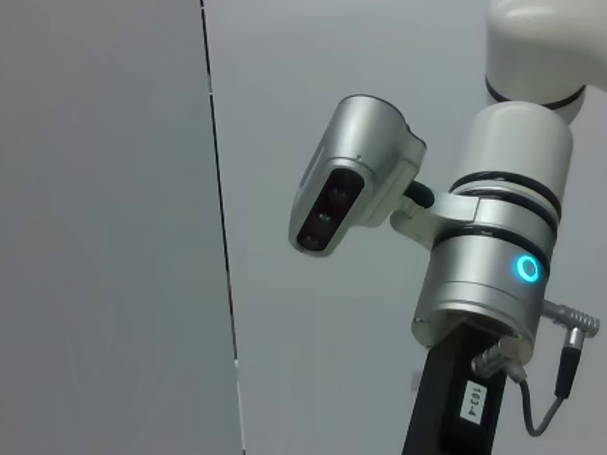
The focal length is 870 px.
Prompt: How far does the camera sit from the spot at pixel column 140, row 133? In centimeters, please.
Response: approximately 82.8 cm

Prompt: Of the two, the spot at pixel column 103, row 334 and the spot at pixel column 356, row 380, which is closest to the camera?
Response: the spot at pixel column 103, row 334

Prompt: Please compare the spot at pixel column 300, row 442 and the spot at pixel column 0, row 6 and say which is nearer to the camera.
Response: the spot at pixel column 0, row 6

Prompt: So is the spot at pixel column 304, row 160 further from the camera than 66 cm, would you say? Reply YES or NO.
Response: YES

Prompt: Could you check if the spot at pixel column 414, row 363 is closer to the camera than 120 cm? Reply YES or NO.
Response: YES

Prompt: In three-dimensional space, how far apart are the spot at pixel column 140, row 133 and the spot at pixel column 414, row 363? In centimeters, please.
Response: approximately 36.2 cm

